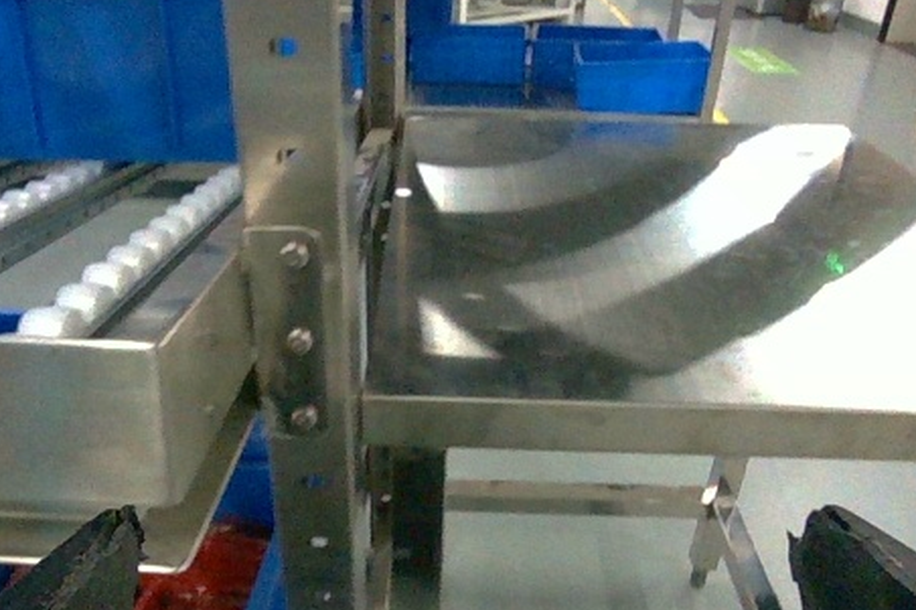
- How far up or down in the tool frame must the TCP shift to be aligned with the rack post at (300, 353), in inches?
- down 5.7 inches
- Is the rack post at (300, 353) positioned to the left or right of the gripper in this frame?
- left
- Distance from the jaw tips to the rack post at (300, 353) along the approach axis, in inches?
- around 11.4 inches
